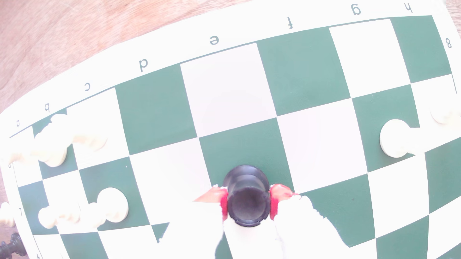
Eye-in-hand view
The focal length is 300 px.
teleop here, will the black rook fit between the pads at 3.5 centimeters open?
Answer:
yes
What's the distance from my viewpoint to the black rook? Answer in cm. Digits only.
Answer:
11
